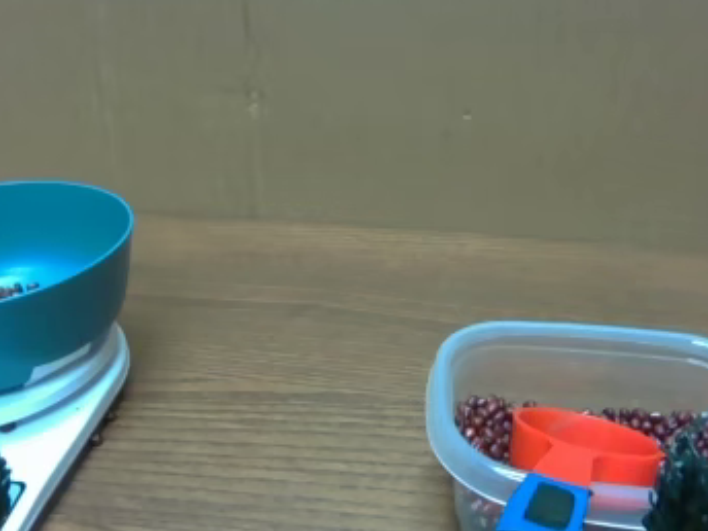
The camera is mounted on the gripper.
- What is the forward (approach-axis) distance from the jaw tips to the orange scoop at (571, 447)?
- about 13.7 cm
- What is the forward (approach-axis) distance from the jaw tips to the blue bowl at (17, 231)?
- about 33.5 cm
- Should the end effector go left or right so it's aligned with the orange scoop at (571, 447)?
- right
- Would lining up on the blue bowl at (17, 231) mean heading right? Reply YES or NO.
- NO
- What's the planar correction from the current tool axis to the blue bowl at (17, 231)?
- 21.5 cm left / 10.9 cm down
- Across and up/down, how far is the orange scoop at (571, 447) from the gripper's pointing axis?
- 9.4 cm right / 11.5 cm down
